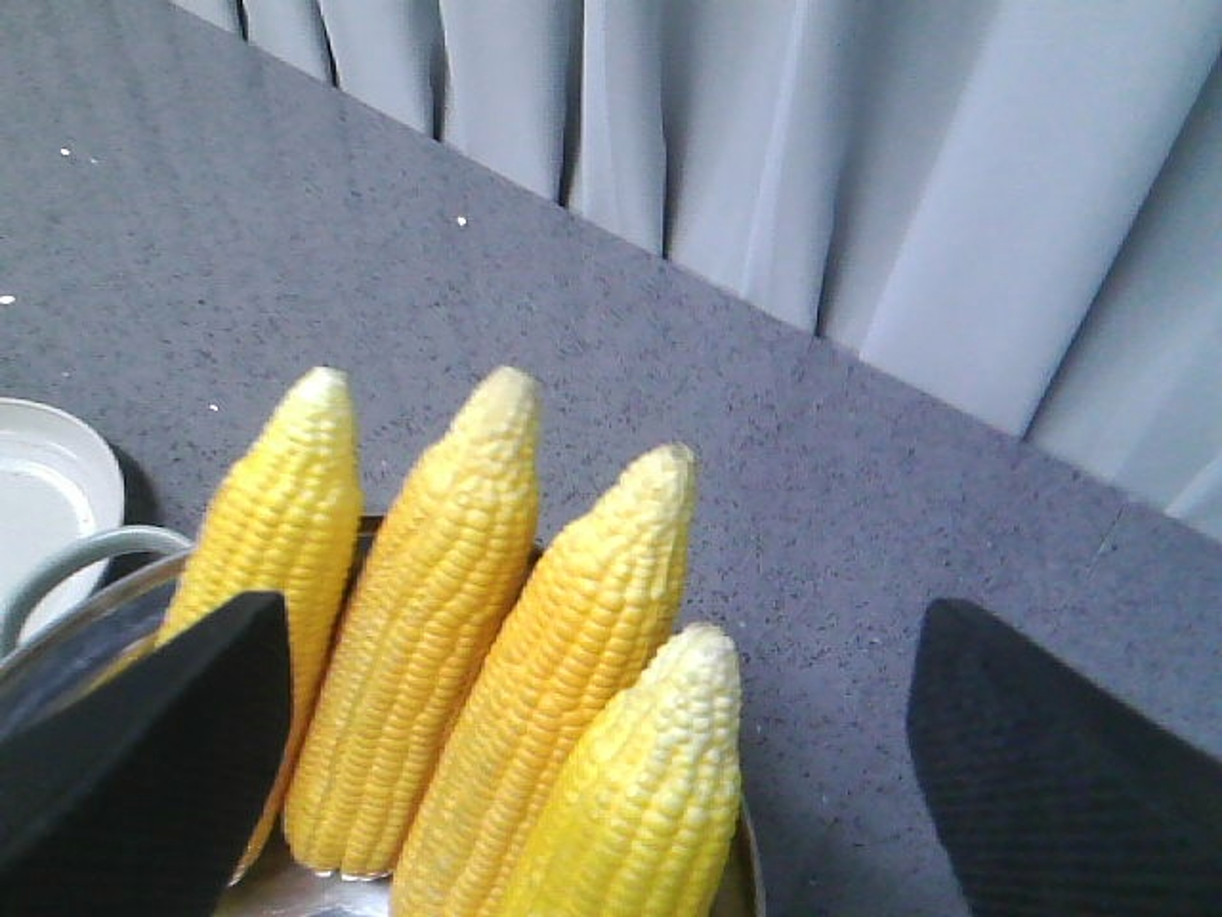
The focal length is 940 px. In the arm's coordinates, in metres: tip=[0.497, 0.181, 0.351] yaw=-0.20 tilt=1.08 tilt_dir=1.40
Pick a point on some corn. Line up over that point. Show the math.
Corn: pixel (447, 562)
Spot straight below the gripper: (626, 902)
Error right in the picture ~ -0.048 m
Error up in the picture ~ 0.085 m
Picture right, in the arm's axes = (cos(yaw), sin(yaw)) = (cos(-0.20), sin(-0.20)) = (0.980, -0.199)
Picture up, in the arm's axes = (-sin(yaw), cos(yaw)) = (0.199, 0.980)
Move = error right * picture right + error up * picture up = -0.048 * (0.980, -0.199) + 0.085 * (0.199, 0.980) = (-0.030, 0.093) m
Target = tip + move = (0.497, 0.181) + (-0.030, 0.093) = (0.467, 0.274) m
Distance to move = sqrt((-0.030)**2 + 0.093**2) = 0.098 m
Lined up already (within 0.02 m)? 0.098 >= 0.02, so no
